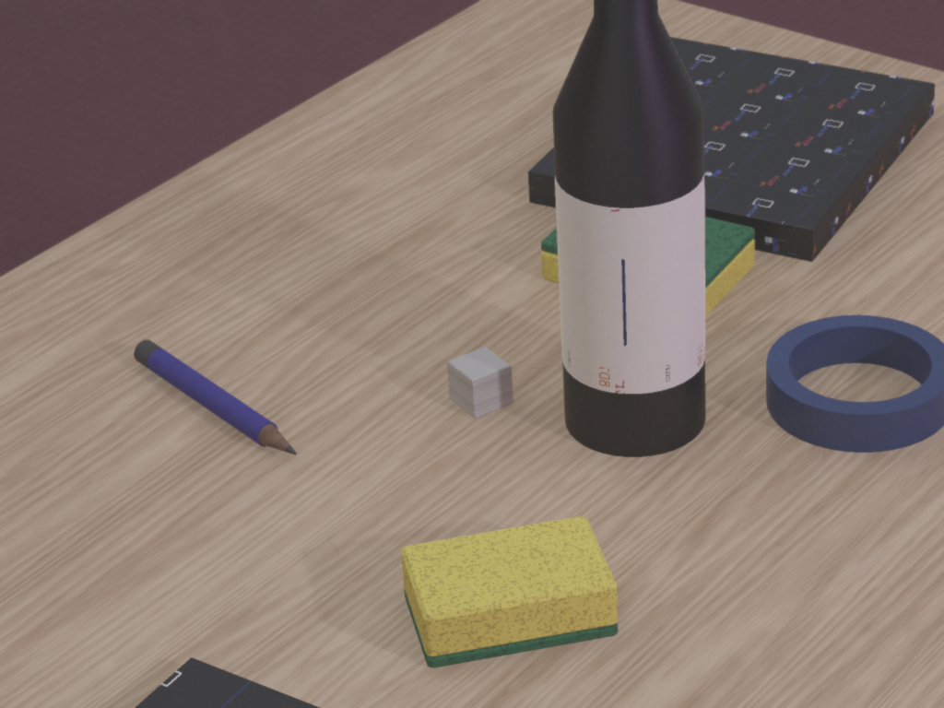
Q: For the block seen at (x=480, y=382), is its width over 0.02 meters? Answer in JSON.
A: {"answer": true}
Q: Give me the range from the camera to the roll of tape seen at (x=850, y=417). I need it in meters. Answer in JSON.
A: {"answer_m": 1.37}
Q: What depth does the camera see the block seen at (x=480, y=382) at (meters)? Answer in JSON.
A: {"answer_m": 1.41}
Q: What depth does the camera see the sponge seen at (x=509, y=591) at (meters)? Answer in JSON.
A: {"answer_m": 1.24}
